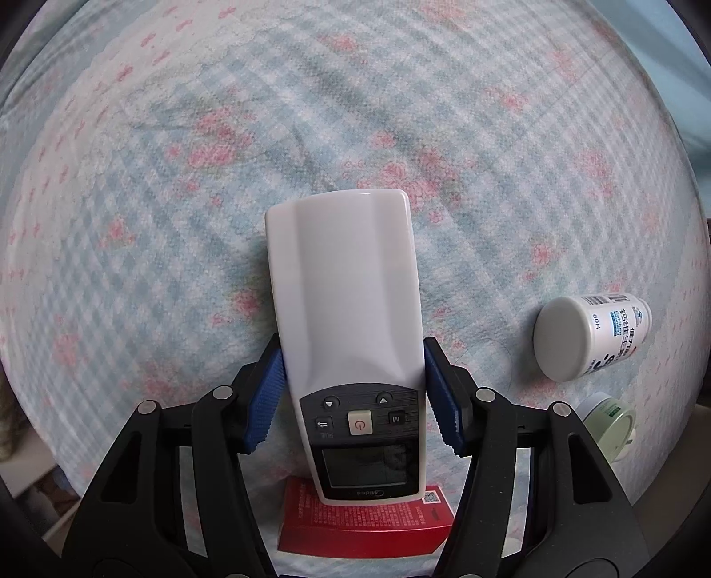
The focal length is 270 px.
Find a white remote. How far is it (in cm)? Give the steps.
Location: (341, 249)
Opposite edges: (283, 355), (423, 340)
Span in the image = √((423 − 283)² + (355 − 340)²) = 141 px
Actual span ≈ 5.4 cm
Distance = focal length × actual span ÷ span in the image = 270 × 5.4 ÷ 141 = 10.3 cm
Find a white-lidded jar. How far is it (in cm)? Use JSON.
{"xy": [583, 334], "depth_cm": 9.9}
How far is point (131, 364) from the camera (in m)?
0.121
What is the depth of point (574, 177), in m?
0.135
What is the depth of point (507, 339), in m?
0.136
